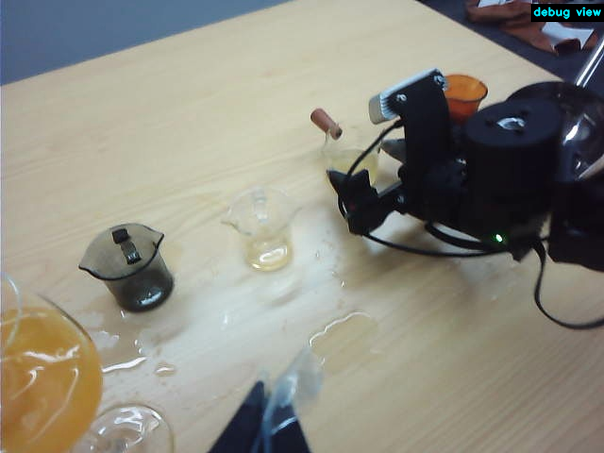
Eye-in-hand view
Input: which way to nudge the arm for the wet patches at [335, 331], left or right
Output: right
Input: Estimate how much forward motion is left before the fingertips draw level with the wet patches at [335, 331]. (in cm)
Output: 21.9
